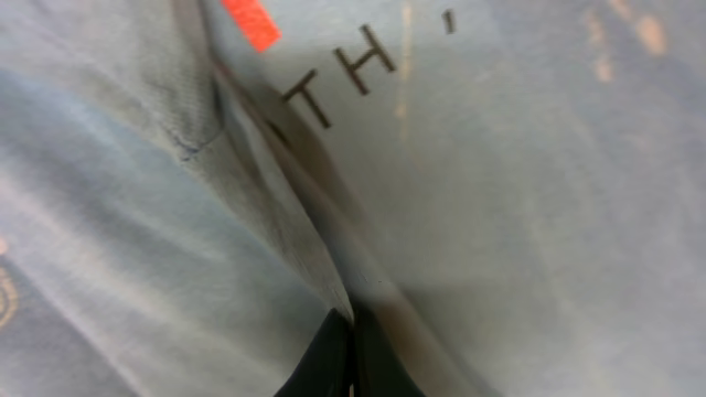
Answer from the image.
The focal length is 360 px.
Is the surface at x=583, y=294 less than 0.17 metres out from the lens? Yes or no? yes
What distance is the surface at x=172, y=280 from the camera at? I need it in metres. 0.097 metres
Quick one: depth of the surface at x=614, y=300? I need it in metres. 0.103 metres
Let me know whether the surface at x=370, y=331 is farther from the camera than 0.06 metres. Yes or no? yes
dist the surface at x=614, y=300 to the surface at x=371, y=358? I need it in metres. 0.082 metres
